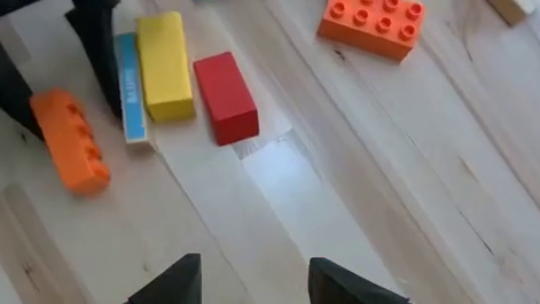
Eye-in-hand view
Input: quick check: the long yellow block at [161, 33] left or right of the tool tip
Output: left
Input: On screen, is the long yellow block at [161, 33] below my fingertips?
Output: no
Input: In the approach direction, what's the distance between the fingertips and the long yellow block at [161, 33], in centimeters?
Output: 17
